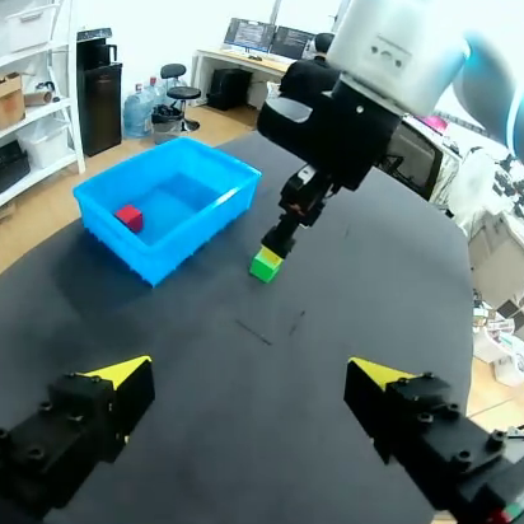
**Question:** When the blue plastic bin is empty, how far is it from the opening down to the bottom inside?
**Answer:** 67 mm

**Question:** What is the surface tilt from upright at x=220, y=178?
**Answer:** 2 degrees

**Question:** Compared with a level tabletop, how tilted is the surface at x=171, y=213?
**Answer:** 2 degrees

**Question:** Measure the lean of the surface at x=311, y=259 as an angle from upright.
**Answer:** 90 degrees

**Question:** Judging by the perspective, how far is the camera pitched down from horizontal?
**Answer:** 47 degrees

